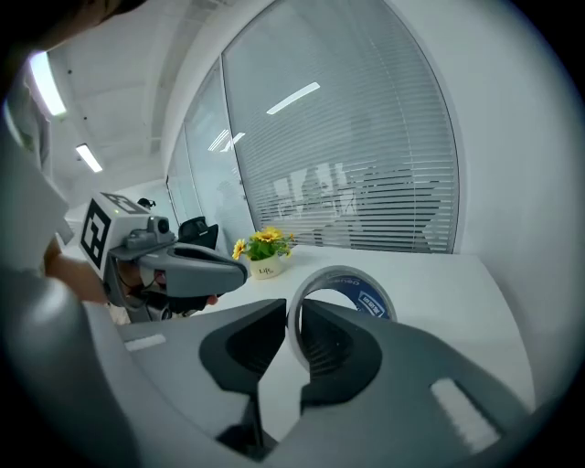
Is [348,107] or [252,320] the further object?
[348,107]

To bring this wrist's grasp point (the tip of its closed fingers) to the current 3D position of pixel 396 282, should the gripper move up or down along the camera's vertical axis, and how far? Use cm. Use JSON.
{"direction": "down", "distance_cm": 9.2}

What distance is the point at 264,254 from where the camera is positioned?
19.74 inches

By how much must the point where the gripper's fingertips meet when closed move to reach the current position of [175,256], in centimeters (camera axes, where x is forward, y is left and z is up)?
(0.7, 11.3, 2.7)

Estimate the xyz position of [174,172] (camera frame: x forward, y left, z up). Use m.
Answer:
(2.213, 2.501, 1.228)

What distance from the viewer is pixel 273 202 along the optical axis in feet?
2.64

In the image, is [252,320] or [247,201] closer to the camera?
[252,320]

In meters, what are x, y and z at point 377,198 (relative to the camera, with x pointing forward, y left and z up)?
(0.464, -0.315, 0.121)

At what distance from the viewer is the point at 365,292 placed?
0.12 m

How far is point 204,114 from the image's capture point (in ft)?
3.20

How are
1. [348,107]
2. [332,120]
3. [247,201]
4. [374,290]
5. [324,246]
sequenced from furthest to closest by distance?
[247,201] > [324,246] > [332,120] > [348,107] > [374,290]

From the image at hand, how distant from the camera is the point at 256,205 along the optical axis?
0.91 metres

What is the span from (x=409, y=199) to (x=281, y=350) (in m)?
0.58

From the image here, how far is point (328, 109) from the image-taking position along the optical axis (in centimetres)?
43.8

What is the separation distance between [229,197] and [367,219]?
103.5 cm

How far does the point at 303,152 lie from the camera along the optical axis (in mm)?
582

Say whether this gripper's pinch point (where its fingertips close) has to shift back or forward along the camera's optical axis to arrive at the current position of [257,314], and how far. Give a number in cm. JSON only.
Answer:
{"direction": "back", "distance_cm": 2.9}

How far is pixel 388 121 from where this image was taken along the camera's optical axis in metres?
0.34

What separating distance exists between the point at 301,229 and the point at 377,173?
45.7cm

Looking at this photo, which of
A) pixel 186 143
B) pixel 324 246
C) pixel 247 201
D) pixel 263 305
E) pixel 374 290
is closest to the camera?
pixel 263 305

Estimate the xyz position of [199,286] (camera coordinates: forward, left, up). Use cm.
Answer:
(10.8, 8.7, -5.1)

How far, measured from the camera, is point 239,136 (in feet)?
2.58

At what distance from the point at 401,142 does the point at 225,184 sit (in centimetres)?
119.1

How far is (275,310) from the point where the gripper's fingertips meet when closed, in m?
0.02

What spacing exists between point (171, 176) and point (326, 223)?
3.79 metres

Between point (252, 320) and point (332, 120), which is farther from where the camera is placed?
point (332, 120)

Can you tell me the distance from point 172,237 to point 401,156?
2.030ft
